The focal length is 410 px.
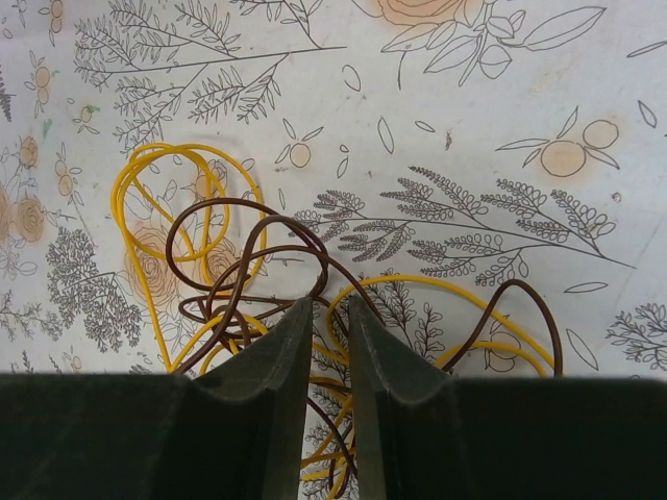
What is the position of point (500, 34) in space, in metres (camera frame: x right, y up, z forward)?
(0.051, 0.067, 0.123)

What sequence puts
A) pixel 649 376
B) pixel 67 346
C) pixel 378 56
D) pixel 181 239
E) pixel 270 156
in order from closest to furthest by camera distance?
pixel 649 376, pixel 378 56, pixel 270 156, pixel 181 239, pixel 67 346

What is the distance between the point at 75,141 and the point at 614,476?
10.12 inches

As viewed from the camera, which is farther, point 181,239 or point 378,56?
point 181,239

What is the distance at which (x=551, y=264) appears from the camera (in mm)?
123

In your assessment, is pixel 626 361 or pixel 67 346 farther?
pixel 67 346

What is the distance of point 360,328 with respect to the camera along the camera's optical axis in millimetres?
110

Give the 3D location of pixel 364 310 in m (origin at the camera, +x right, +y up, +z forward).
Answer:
(0.009, -0.018, 0.128)

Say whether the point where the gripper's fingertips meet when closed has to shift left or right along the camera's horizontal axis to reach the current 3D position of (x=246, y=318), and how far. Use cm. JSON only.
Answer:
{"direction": "left", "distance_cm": 3.5}

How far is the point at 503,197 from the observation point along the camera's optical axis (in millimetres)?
127

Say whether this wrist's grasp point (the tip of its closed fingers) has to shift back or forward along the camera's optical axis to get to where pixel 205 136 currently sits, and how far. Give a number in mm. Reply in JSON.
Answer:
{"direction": "forward", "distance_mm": 28}

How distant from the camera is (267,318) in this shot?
6.76 inches

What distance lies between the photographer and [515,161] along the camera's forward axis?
125 millimetres

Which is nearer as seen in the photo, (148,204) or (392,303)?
(392,303)

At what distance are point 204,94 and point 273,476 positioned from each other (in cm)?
15.8

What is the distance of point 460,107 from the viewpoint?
130 mm

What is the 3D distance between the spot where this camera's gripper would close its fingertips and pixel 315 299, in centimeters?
1.3

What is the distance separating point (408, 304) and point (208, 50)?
0.13 m

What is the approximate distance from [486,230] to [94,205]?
0.20 m

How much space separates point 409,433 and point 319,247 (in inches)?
4.53

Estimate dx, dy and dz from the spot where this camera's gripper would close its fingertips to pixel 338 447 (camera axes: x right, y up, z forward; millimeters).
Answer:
(3, -58, 14)

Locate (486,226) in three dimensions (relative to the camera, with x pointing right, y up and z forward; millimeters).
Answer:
(49, 9, 130)

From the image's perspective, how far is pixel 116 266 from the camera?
0.21 metres

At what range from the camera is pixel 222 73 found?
170 mm

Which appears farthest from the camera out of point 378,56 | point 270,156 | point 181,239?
point 181,239

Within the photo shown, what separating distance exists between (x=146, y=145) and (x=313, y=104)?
3.48 inches

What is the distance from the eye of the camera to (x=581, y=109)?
0.12 meters
